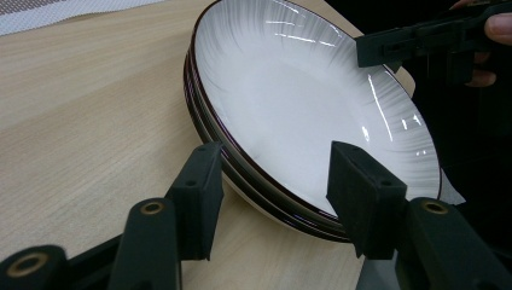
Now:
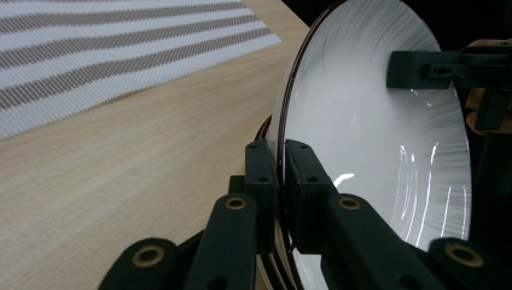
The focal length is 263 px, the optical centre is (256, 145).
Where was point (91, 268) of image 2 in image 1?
[55, 139]
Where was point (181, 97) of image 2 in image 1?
[144, 22]
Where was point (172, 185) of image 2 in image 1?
[131, 88]
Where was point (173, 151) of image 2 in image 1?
[133, 63]
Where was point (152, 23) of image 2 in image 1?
out of view
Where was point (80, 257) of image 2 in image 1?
[45, 131]
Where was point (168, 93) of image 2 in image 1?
[131, 18]
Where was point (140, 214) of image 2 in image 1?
[100, 106]
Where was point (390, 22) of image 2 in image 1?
out of view
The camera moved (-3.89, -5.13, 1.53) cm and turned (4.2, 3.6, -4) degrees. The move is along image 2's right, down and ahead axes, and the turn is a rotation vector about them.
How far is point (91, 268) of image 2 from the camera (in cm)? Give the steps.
Same point in image 1: (55, 139)
Lens distortion: small
Without the rotation = (55, 139) rotated by (-4.2, -3.6, 4) degrees = (28, 143)
Shift in y = 143 − 268 = -125 px
Pixels from centre = 143 − 145 = -2 px
Depth = (focal length × move down − pixels from centre × move ahead) ÷ shift = (263 × (-5.13) − (-2) × 1.53) ÷ (-125) = (-1349.19 − (-3.06)) ÷ (-125) = -1346.13 ÷ (-125) = 10.8 cm
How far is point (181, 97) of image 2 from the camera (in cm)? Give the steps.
Same point in image 1: (144, 22)
Lens distortion: small
Without the rotation = (144, 22) rotated by (-4.2, -3.6, 4) degrees = (136, 34)
Shift in y = 34 − 97 = -63 px
Pixels from centre = 34 − 145 = -111 px
Depth = (focal length × move down − pixels from centre × move ahead) ÷ shift = (263 × (-5.13) − (-111) × 1.53) ÷ (-63) = (-1349.19 − (-169.83)) ÷ (-63) = -1179.36 ÷ (-63) = 18.7 cm
